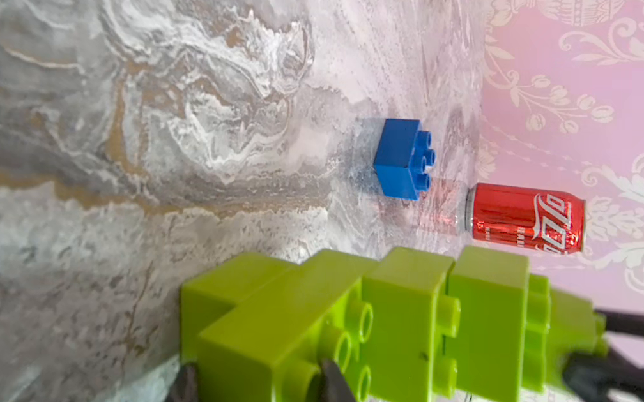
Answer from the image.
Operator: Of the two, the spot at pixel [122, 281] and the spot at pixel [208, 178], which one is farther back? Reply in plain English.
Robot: Of the spot at pixel [122, 281] and the spot at pixel [208, 178], the more remote from the camera is the spot at pixel [208, 178].
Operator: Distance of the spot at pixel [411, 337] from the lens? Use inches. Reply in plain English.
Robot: The depth at the spot at pixel [411, 337] is 4.9 inches.
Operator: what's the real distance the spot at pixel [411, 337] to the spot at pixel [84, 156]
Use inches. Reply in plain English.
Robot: The vector from the spot at pixel [411, 337] to the spot at pixel [84, 156] has a length of 3.6 inches.
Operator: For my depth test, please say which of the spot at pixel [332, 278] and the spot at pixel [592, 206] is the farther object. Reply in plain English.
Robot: Between the spot at pixel [592, 206] and the spot at pixel [332, 278], the one that lies farther from the camera is the spot at pixel [592, 206].
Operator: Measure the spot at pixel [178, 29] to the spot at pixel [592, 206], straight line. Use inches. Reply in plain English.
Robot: Measured point to point, the spot at pixel [178, 29] and the spot at pixel [592, 206] are 26.7 inches apart.
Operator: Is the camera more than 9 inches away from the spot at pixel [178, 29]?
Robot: no
